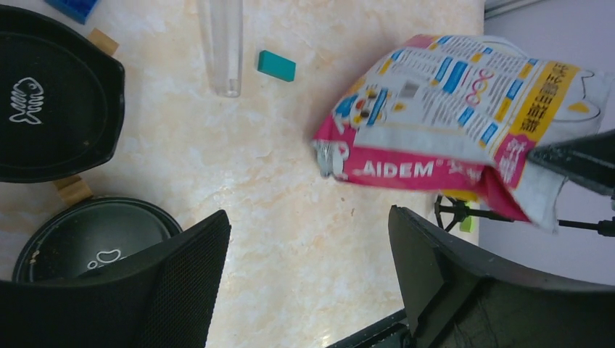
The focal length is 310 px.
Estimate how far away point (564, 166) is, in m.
0.327
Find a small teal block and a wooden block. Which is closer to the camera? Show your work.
Small teal block: at (276, 65), depth: about 40.7 cm
Wooden block: at (98, 39), depth: about 25.9 cm
Compare the depths: 25.9 < 40.7
Closer to the camera: wooden block
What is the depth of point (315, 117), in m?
0.466
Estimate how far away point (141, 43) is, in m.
0.319
